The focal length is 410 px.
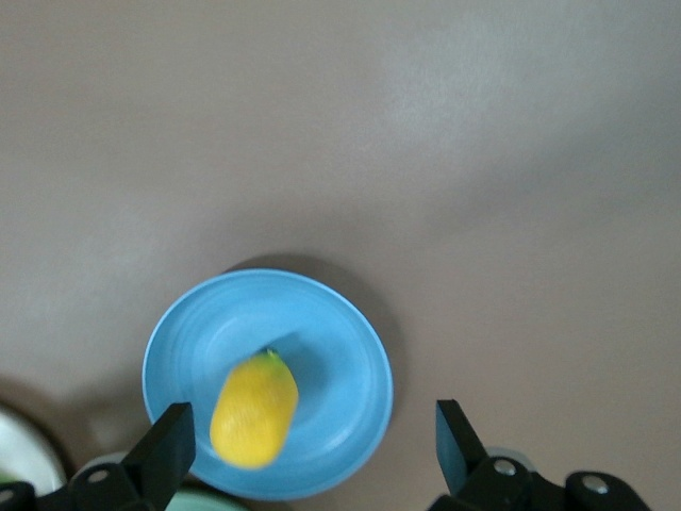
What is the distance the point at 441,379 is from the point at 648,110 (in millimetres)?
261

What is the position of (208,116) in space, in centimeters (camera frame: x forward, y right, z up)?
(31.4, -10.4, 10.8)

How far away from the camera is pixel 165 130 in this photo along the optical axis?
1.043ft

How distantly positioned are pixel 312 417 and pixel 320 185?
7.77 inches

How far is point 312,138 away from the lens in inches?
12.41

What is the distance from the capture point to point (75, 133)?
32.1cm

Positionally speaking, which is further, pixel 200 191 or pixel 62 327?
pixel 62 327

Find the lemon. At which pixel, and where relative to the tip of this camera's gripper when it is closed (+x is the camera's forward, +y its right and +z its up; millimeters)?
(253, 410), offset (135, -54, -52)

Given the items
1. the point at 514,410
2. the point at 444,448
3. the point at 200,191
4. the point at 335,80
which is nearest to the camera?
the point at 444,448

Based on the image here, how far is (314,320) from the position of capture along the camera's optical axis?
338 mm

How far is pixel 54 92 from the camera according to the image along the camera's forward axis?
0.315 meters

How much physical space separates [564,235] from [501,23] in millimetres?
165

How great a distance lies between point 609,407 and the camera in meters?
0.351

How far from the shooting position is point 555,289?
332mm

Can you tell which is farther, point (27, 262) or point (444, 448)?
point (27, 262)

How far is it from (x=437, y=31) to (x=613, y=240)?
21.0 centimetres

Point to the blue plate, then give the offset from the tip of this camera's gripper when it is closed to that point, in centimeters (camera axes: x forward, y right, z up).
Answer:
(335, 341), offset (17.5, 0.5, -0.9)

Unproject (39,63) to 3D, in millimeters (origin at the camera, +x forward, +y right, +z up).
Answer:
(311, -231, 148)

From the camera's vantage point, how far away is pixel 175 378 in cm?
34.9
